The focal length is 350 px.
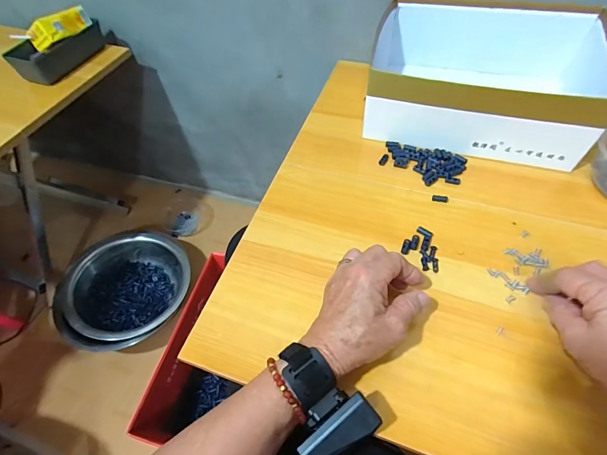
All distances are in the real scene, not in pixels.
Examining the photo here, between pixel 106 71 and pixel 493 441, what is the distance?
0.885m

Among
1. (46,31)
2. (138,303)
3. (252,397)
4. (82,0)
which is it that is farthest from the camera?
(138,303)

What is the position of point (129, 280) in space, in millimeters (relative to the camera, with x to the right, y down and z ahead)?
(-475, 145, 942)

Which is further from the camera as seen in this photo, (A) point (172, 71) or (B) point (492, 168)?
(A) point (172, 71)

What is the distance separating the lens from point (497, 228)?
43.7 centimetres

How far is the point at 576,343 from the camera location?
0.294 meters

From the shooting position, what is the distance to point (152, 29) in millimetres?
804

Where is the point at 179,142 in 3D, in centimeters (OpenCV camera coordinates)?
(-40.3, -27.4, 113.8)

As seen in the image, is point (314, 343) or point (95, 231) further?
point (95, 231)

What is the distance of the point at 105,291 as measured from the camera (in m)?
0.966

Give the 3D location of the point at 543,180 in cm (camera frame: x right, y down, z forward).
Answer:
(32.5, -6.3, 48.8)

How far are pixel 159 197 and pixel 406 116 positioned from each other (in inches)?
38.83

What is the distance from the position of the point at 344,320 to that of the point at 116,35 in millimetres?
897

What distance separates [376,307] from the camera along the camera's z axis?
0.305 metres

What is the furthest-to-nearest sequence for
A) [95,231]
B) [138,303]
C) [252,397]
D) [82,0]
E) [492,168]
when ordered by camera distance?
[95,231]
[138,303]
[82,0]
[492,168]
[252,397]

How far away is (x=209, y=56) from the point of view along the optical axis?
787 mm

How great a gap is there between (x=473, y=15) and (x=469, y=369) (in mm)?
548

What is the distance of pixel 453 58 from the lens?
0.637 metres

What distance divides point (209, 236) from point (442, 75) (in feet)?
2.644

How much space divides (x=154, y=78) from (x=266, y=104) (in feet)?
1.053

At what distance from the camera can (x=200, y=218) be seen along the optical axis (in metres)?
1.132

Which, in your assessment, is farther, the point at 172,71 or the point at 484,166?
the point at 172,71

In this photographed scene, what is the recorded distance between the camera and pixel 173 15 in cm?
77.1
